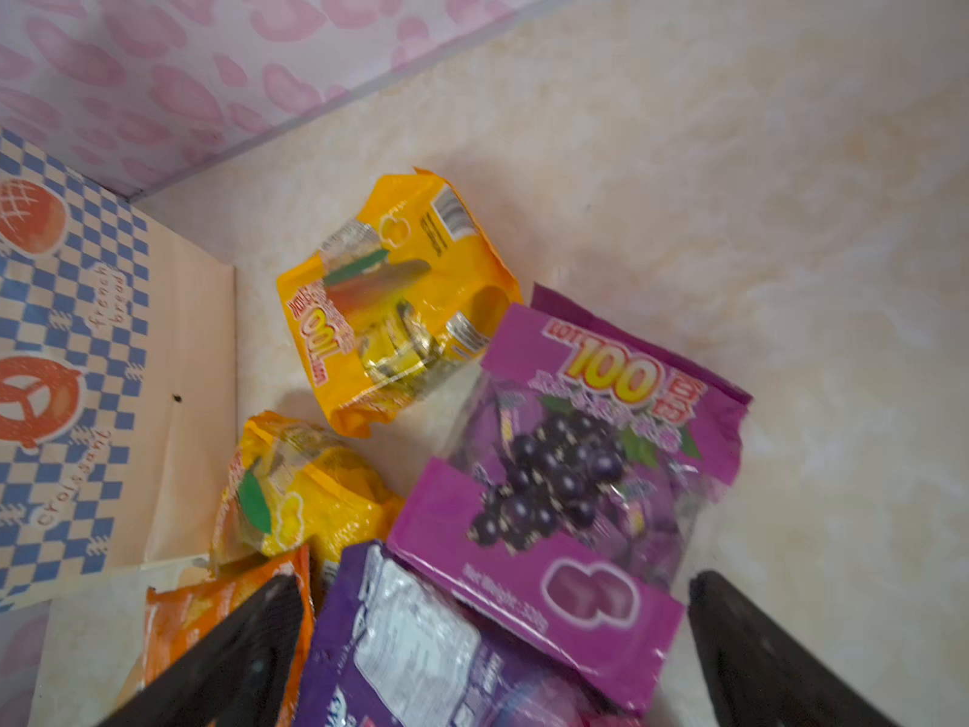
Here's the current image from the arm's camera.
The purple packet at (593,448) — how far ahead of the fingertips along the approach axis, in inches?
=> 3.5in along the approach axis.
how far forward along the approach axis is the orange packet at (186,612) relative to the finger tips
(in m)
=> Estimated 0.098m.
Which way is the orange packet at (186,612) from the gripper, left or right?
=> Left, that's it.
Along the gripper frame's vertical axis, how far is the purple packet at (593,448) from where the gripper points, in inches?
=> Shift 1.1in down.
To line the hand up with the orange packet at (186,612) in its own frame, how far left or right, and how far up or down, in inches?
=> Go 7.2in to the left and 5.9in down.
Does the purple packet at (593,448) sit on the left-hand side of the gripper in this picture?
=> no
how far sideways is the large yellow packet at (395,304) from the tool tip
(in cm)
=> Close to 5.9cm to the left.
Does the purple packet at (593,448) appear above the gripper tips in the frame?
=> Yes.
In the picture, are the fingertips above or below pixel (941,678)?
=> In the picture, the fingertips are above pixel (941,678).
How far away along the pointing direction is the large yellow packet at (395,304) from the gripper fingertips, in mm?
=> The large yellow packet at (395,304) is 191mm ahead.
